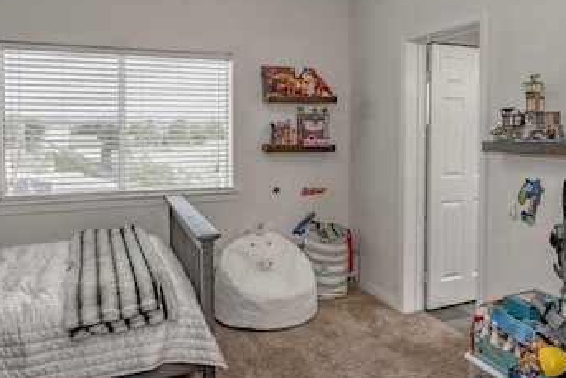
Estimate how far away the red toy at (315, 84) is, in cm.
439.5
